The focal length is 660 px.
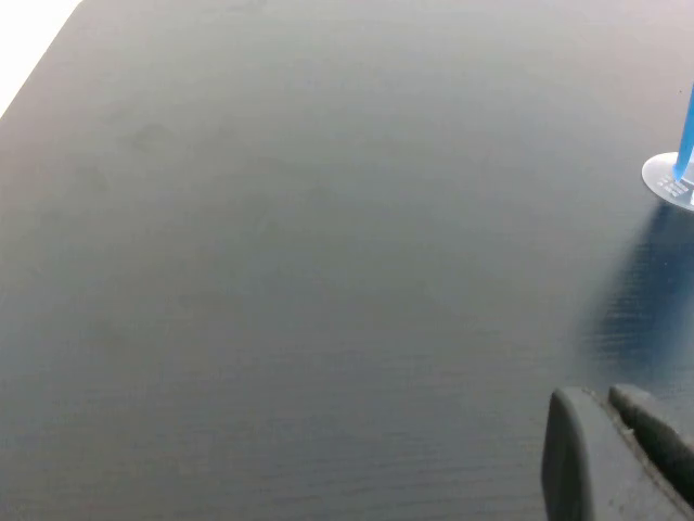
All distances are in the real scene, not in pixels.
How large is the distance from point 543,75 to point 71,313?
1.046 ft

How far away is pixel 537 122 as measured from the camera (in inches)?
14.39

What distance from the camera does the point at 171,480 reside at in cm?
18.3

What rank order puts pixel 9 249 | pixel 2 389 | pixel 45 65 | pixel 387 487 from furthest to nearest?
pixel 45 65, pixel 9 249, pixel 2 389, pixel 387 487

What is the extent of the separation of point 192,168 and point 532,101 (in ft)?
0.664

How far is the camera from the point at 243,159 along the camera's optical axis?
321 millimetres

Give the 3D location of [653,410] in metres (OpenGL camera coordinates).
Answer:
(0.046, -0.022, -0.102)

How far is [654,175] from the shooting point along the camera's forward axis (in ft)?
1.054

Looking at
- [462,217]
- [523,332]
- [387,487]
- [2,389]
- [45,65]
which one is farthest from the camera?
[45,65]

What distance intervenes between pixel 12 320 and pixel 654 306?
230 millimetres

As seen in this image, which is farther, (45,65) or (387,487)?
(45,65)

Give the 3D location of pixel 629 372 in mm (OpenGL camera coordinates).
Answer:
(93, -35, -221)

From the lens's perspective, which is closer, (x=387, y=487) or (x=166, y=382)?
(x=387, y=487)

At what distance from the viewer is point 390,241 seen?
273mm

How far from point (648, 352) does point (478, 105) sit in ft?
0.644

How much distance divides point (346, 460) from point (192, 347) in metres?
0.067

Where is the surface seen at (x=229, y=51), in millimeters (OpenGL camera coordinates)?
(-77, 139, -427)

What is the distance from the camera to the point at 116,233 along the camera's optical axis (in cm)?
26.9

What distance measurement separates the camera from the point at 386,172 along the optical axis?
318 millimetres

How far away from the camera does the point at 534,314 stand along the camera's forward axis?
24.2 centimetres

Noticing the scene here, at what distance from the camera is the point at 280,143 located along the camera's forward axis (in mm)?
334

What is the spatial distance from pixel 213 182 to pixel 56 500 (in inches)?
6.40
